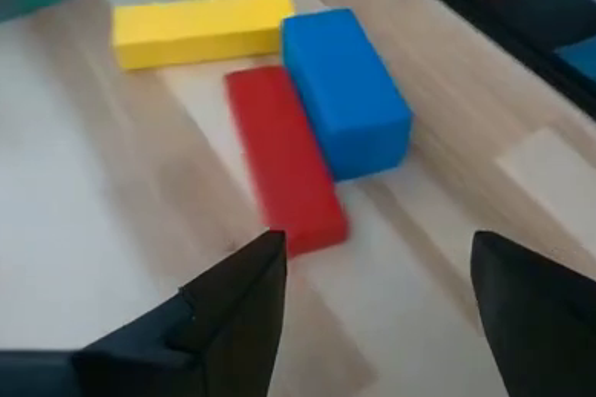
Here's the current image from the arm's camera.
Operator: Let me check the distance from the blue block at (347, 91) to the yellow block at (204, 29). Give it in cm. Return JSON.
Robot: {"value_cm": 7.5}
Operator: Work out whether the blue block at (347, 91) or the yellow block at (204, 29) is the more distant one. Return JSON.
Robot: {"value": "yellow block"}
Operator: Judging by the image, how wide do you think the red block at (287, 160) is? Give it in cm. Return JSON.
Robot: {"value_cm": 2.5}
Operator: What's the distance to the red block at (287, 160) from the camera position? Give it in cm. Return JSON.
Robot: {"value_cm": 16.9}
